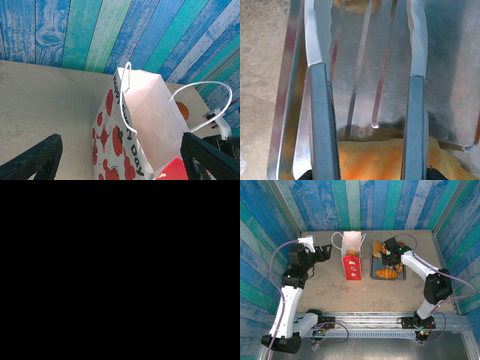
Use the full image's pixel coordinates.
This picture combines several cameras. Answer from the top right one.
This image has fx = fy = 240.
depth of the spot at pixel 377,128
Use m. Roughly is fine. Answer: 0.20 meters
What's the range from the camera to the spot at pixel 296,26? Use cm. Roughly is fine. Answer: 21 centimeters
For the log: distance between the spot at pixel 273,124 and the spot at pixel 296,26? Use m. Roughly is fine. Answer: 0.09 meters
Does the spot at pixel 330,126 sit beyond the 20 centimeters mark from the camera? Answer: nope
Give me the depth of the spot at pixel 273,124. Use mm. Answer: 217 millimeters
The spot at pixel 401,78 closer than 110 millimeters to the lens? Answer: nope
